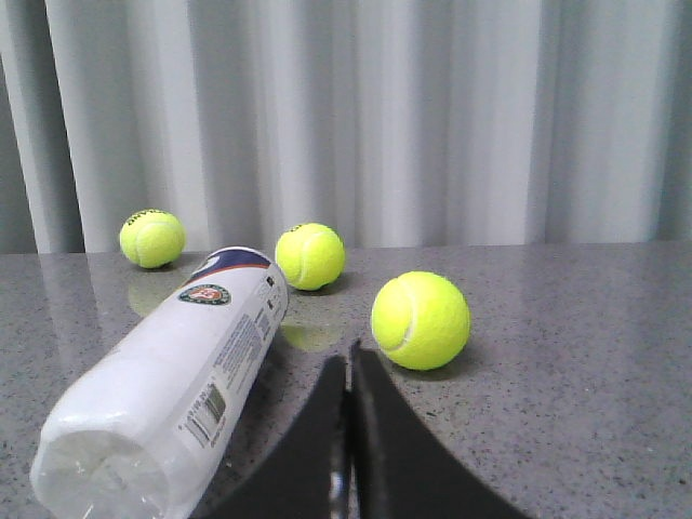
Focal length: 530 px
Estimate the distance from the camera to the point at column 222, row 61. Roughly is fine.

Approximately 0.62 m

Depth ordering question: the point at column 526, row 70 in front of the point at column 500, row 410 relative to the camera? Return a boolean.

False

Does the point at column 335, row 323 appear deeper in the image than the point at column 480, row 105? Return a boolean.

False

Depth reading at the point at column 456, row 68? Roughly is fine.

Approximately 0.64 m

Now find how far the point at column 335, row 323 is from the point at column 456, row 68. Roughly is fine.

Approximately 0.37 m

